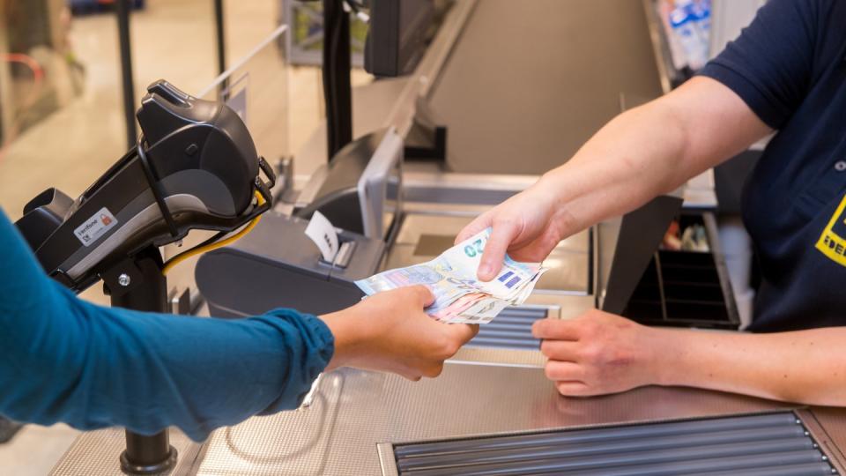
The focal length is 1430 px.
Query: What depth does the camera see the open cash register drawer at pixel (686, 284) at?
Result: The camera sees the open cash register drawer at pixel (686, 284) at a depth of 64.9 inches.
